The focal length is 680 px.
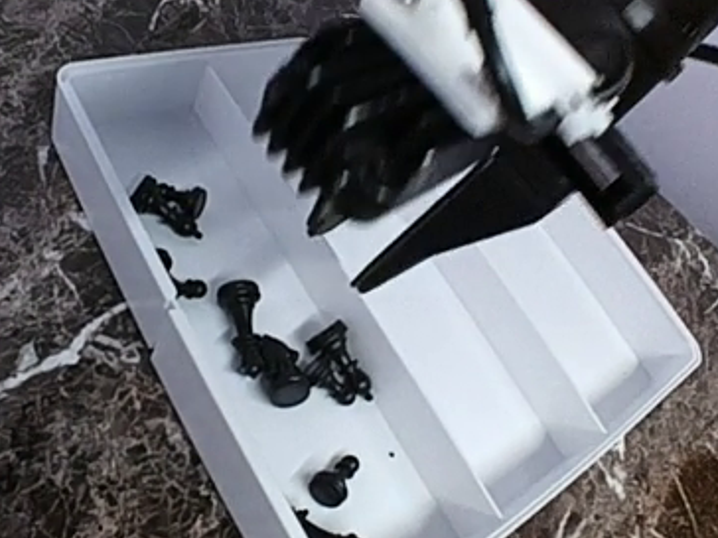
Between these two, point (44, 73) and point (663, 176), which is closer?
point (44, 73)

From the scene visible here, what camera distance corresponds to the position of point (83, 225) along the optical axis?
0.289 metres

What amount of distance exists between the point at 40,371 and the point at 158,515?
73 mm

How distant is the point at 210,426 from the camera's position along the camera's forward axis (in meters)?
0.234

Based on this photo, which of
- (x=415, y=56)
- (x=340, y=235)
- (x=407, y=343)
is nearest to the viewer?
(x=415, y=56)

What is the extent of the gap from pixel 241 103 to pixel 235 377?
0.169 metres

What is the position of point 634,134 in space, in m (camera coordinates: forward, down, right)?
(0.598, -0.121, 0.263)

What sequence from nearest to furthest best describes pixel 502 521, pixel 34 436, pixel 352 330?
pixel 34 436 → pixel 502 521 → pixel 352 330

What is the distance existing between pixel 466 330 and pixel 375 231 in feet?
0.229

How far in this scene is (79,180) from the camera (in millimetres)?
283

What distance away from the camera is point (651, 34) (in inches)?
6.77

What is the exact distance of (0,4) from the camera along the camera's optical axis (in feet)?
1.145

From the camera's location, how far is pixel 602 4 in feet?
0.559

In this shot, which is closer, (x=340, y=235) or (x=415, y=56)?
(x=415, y=56)

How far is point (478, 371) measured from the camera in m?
0.332

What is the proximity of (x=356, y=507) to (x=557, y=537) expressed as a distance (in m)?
0.108

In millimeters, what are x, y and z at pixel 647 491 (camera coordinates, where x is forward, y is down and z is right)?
(339, 121, 162)

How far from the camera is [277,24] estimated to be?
442 millimetres

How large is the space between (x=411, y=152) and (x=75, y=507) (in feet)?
0.603

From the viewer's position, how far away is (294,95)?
0.122 meters

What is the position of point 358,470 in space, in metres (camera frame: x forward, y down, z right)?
(0.270, 0.082, 0.001)

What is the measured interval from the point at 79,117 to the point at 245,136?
85 millimetres

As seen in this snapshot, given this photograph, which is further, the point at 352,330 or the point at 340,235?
the point at 340,235
